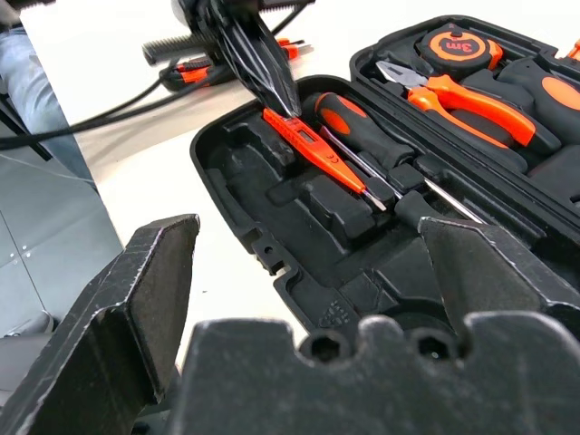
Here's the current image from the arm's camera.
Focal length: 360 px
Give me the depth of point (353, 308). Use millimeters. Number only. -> 183
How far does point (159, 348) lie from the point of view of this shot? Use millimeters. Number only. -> 67
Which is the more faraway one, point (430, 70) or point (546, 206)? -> point (430, 70)
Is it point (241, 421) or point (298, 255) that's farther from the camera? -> point (298, 255)
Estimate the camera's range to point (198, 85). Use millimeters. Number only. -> 330
